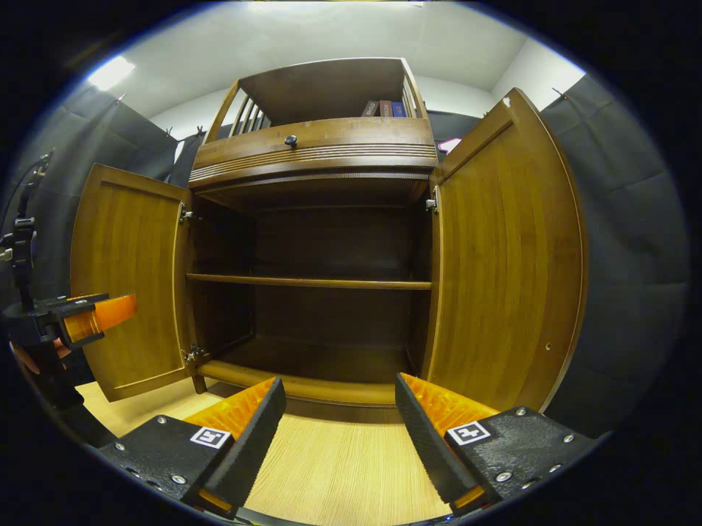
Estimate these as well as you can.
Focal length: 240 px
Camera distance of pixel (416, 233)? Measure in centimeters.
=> ~66.0cm.
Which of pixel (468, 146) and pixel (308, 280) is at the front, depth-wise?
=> Pixel (468, 146).
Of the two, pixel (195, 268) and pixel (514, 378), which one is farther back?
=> Pixel (195, 268).
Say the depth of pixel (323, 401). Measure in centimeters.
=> ~44.9cm.
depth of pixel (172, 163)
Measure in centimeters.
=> ~101.3cm.
